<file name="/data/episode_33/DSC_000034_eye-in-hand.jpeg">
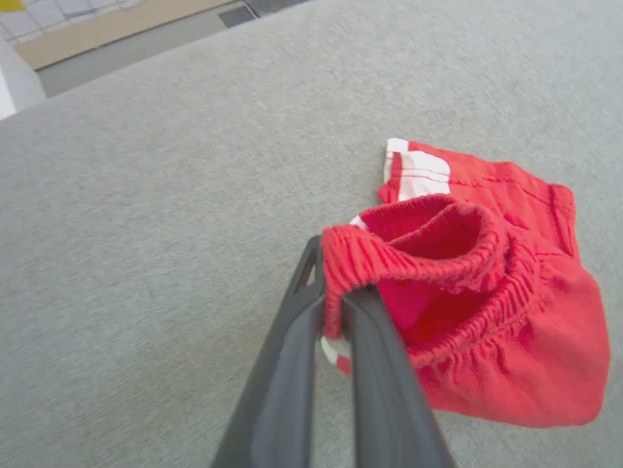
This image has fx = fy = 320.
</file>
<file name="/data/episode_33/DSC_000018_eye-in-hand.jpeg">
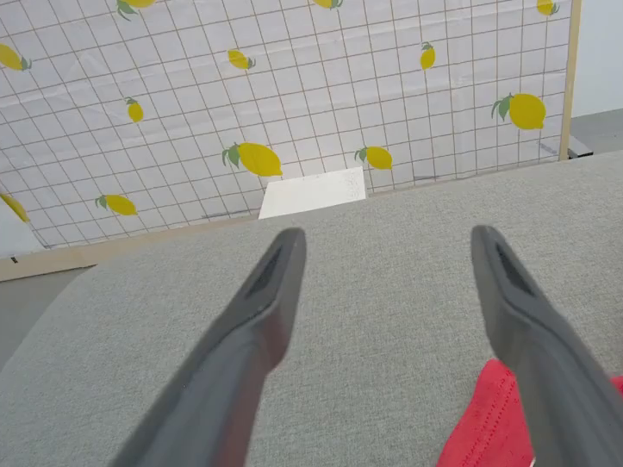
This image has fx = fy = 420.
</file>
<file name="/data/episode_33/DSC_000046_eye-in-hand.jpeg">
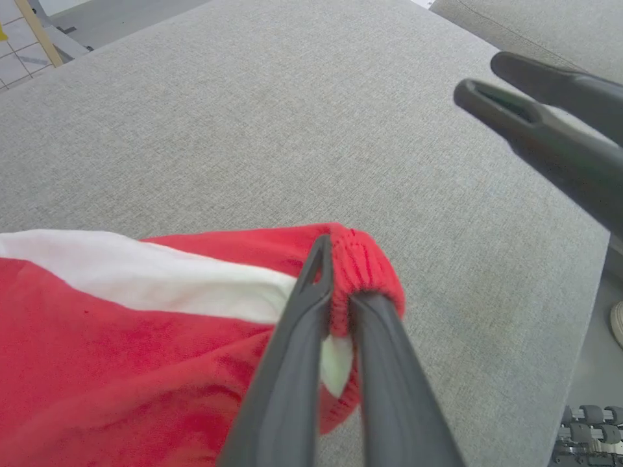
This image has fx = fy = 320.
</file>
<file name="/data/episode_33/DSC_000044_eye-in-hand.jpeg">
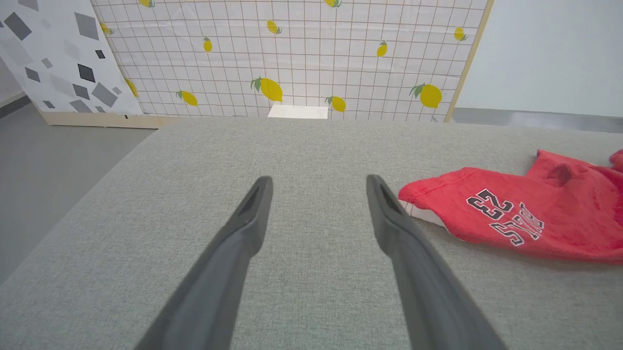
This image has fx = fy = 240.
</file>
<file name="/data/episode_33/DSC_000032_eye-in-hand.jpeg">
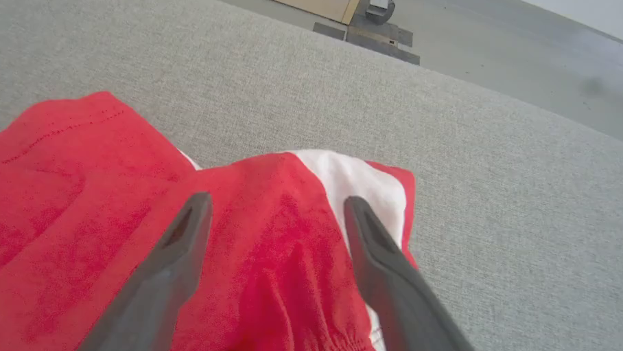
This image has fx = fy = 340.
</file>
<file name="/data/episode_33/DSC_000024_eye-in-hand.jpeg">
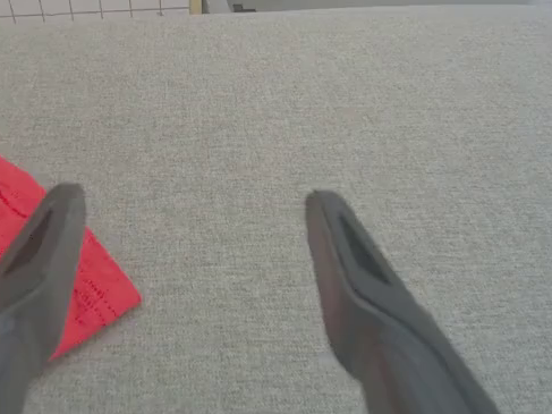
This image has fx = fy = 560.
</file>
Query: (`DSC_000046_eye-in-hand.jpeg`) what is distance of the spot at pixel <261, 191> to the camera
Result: 217 millimeters
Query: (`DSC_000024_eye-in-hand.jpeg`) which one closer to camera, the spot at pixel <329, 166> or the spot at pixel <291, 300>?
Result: the spot at pixel <291, 300>
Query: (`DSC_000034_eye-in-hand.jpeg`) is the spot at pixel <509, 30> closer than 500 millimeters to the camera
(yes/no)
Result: yes
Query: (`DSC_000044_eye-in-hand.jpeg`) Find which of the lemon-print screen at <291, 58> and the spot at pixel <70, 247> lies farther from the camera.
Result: the lemon-print screen at <291, 58>
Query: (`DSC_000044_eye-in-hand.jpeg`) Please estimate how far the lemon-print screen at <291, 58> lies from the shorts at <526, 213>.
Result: 773 millimeters
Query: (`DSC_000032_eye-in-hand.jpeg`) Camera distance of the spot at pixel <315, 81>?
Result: 235 millimeters
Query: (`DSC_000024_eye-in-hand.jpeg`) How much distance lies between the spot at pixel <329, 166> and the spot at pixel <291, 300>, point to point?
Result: 79 millimeters
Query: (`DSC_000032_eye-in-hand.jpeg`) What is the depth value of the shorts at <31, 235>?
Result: 116 millimeters
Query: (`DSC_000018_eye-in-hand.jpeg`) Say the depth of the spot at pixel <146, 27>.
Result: 776 millimeters
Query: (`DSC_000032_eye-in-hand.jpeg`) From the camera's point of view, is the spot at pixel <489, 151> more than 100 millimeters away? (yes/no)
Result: yes
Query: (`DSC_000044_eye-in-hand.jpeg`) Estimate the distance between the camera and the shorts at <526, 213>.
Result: 213 millimeters
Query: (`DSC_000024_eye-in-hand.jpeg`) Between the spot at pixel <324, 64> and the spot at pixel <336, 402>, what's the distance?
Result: 212 millimeters
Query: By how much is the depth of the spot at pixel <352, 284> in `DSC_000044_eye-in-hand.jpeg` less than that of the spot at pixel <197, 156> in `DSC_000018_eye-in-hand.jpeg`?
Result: 739 millimeters
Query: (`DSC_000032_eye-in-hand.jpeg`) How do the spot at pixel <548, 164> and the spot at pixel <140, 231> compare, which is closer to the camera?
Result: the spot at pixel <140, 231>
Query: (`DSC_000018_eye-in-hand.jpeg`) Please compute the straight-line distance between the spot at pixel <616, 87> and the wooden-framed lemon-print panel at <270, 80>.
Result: 874 millimeters
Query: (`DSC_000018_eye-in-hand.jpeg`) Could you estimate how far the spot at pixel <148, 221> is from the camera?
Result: 1042 millimeters
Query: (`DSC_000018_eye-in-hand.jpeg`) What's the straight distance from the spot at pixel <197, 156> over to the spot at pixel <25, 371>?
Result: 628 millimeters
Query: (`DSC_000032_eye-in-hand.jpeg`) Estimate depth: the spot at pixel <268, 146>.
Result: 198 millimeters
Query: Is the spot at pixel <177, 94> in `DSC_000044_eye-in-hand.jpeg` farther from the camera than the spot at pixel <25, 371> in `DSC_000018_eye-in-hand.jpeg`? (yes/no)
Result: yes
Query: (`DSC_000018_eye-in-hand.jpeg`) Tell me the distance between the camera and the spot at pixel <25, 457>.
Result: 291 millimeters
